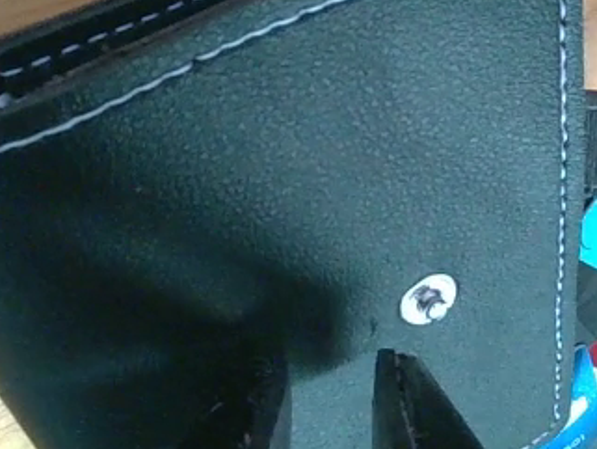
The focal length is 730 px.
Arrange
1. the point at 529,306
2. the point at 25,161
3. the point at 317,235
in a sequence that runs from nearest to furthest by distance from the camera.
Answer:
the point at 25,161, the point at 317,235, the point at 529,306

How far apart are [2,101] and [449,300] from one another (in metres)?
0.063

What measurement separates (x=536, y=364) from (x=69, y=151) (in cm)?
8.5

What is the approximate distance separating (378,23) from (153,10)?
24 millimetres

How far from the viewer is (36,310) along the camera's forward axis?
7.5 cm

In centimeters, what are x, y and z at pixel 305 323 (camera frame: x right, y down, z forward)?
(0.1, 1.2, 9.4)

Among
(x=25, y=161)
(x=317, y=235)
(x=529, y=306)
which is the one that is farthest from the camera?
(x=529, y=306)

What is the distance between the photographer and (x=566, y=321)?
116mm

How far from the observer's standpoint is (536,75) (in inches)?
3.35

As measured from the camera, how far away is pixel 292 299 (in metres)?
0.090

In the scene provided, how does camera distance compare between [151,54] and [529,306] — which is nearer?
[151,54]

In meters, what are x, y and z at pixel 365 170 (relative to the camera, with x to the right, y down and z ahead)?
(0.008, -0.006, 0.083)

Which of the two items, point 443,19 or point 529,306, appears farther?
point 529,306

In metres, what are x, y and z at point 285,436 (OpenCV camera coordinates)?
(-0.001, 0.025, 0.089)

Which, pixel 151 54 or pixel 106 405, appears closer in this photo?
pixel 151 54

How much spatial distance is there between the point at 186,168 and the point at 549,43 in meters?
0.045

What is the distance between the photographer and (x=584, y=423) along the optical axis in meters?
0.202

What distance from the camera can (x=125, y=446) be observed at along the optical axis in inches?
3.64

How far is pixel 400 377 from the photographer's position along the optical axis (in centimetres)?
8.6

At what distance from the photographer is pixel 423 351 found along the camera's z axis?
106 mm

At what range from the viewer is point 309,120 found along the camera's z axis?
0.076 metres

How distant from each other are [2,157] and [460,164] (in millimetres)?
52

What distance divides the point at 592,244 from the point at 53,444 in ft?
0.369
